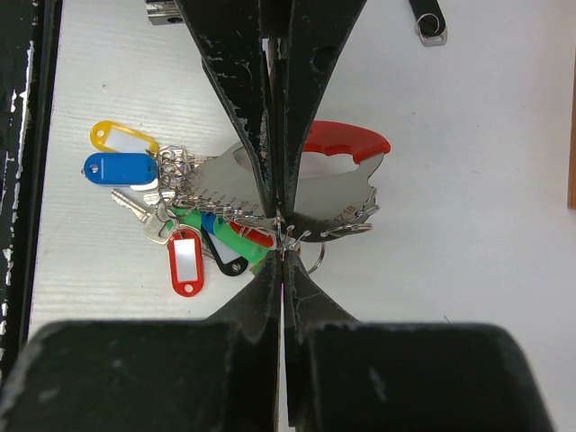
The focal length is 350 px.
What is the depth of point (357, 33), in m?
0.28
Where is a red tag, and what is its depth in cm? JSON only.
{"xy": [184, 243], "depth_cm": 24.7}
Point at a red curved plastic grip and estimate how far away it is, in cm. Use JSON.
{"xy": [330, 139], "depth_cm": 18.0}
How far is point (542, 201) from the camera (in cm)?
29.3
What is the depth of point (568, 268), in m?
0.29
